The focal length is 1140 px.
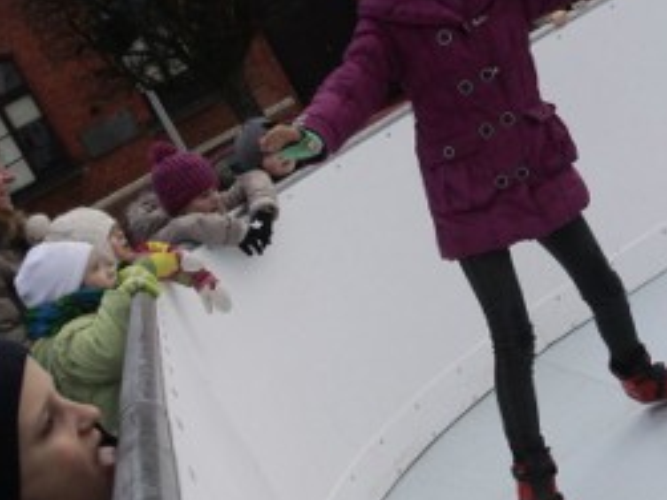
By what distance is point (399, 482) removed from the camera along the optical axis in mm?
4332

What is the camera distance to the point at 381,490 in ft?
14.0

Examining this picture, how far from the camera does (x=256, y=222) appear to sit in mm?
3887

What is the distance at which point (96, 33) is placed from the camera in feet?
55.0

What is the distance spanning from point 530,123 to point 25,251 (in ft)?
5.27

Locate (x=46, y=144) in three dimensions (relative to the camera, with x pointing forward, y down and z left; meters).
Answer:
(21.20, -1.86, 4.92)

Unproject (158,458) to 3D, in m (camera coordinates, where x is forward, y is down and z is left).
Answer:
(1.46, 0.25, 0.21)

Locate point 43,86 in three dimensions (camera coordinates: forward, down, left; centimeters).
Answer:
(2088, -285, 490)

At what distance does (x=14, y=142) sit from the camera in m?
21.1

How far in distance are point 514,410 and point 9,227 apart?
4.93ft

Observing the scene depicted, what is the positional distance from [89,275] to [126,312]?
43 cm

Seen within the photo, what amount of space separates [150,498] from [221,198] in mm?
2896

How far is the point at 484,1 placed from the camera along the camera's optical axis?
9.80 feet

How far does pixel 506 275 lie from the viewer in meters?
3.13

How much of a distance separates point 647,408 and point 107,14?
46.2ft

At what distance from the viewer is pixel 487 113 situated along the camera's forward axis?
3043 mm

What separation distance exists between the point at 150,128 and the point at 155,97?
1.96 meters

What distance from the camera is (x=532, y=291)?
5013 mm
